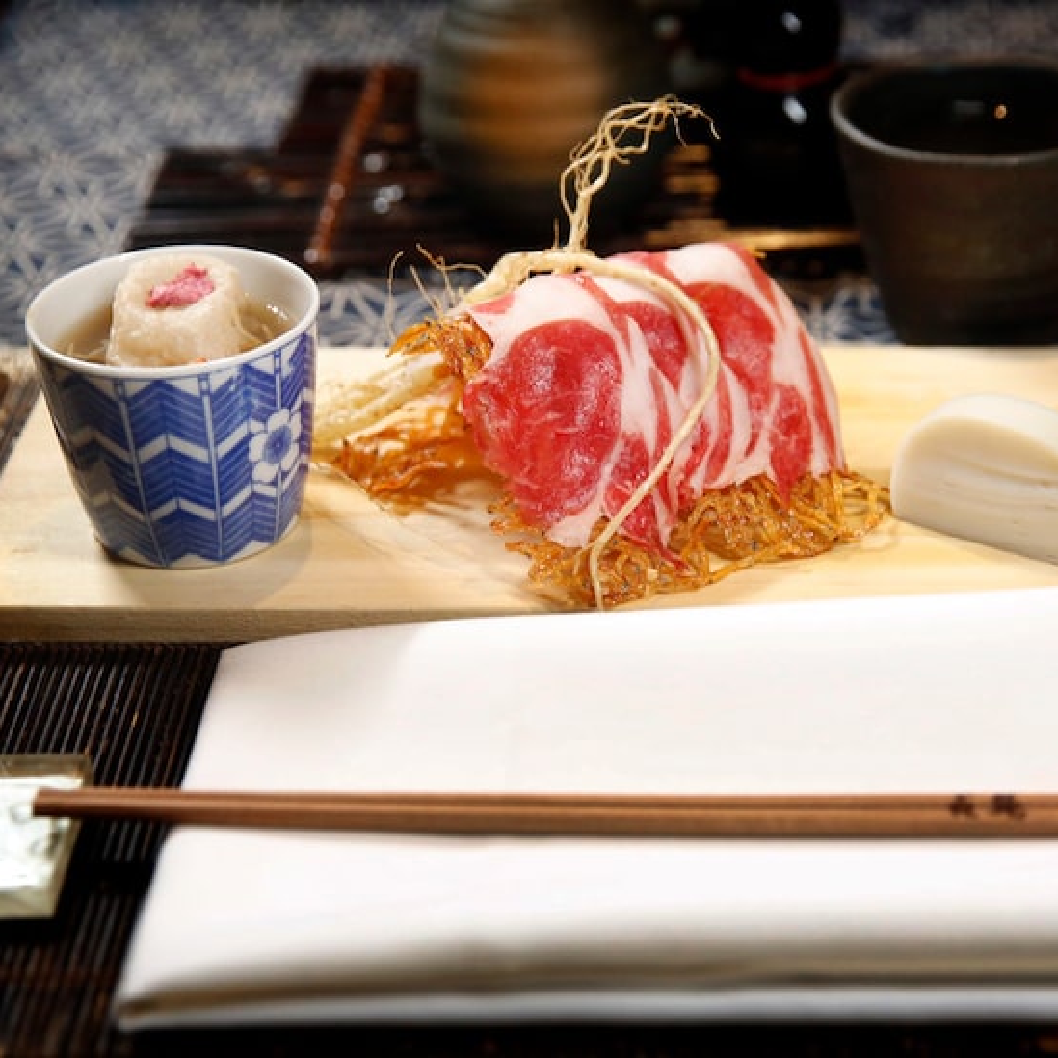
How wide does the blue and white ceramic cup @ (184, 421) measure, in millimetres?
Close to 76 mm.
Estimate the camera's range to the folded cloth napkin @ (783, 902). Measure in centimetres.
About 48.1 cm.
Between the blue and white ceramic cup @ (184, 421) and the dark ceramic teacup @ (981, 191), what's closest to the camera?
The blue and white ceramic cup is in front.
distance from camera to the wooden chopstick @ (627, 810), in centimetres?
It's 50.6 cm away.
